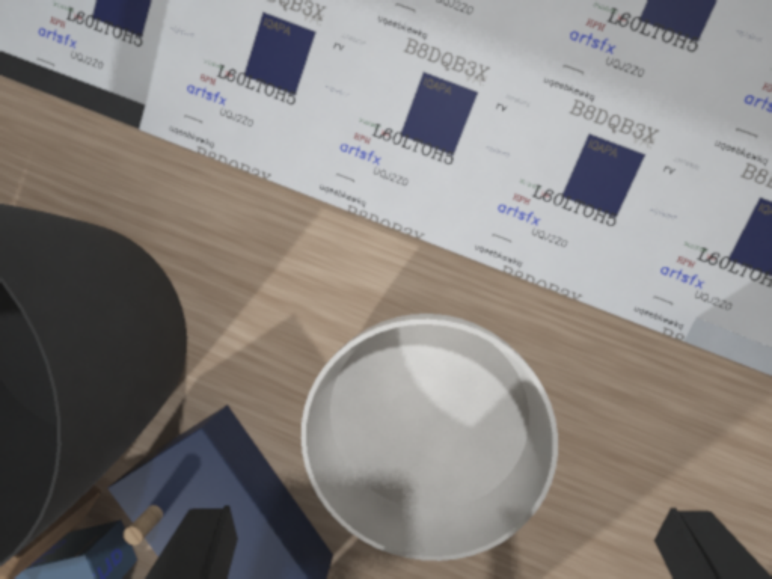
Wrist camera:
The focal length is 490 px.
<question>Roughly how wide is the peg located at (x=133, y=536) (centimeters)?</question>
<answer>0.9 centimeters.</answer>
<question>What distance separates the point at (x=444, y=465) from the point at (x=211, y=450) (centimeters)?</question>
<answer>11.4 centimeters.</answer>
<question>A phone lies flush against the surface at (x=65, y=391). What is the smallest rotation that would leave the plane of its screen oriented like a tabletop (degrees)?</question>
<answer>89 deg.</answer>
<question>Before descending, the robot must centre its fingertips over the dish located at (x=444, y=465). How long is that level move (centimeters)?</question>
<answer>3.4 centimeters.</answer>
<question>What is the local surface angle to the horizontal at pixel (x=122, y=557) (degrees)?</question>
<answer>90 deg.</answer>
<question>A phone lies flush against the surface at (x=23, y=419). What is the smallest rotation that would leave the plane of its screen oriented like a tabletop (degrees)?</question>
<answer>78 deg.</answer>
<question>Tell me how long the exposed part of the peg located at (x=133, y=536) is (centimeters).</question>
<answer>1.7 centimeters.</answer>
